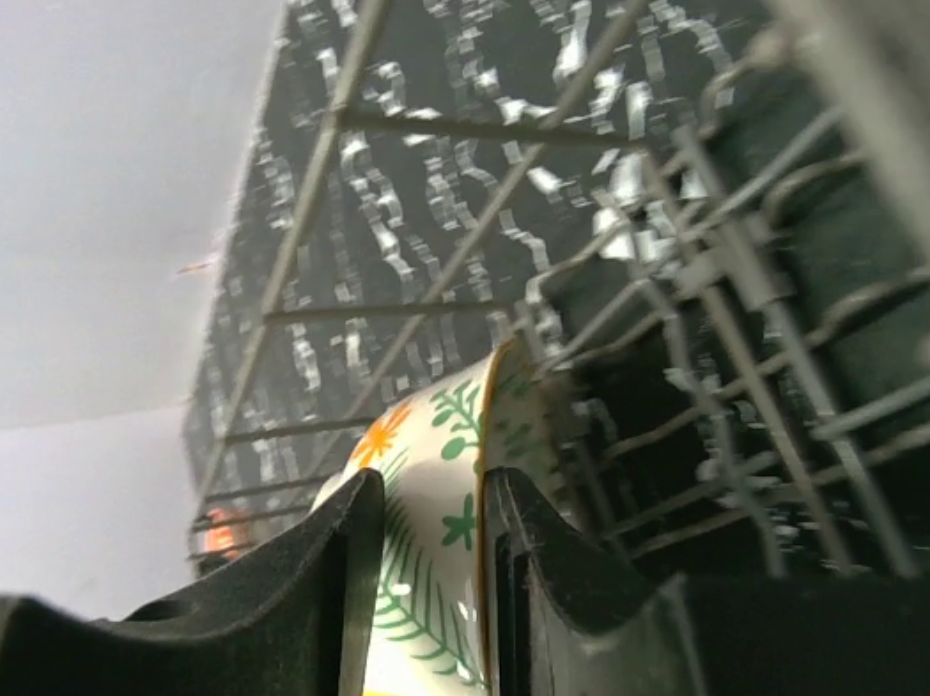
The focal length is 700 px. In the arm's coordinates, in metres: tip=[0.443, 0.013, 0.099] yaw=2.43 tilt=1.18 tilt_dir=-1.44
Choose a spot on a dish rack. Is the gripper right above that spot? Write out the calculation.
Dish rack: pixel (760, 422)
Where the gripper would land: (434, 479)
Error right in the picture ≈ 0.019 m
Error up in the picture ≈ 0.007 m
Picture right, in the arm's axes = (cos(yaw), sin(yaw)) = (cos(2.43), sin(2.43)) = (-0.757, 0.653)
Picture up, in the arm's axes = (-sin(yaw), cos(yaw)) = (-0.653, -0.757)
Move = error right × picture right + error up × picture up = 0.019 × (-0.757, 0.653) + 0.007 × (-0.653, -0.757) = (-0.019, 0.007) m
Target = tip + move = (0.443, 0.013) + (-0.019, 0.007) = (0.424, 0.020) m
Length of the move = √((-0.019)² + 0.007²) = 0.02025 m
Lined up (within 0.02 m)? 0.02025 ≥ 0.02, so no
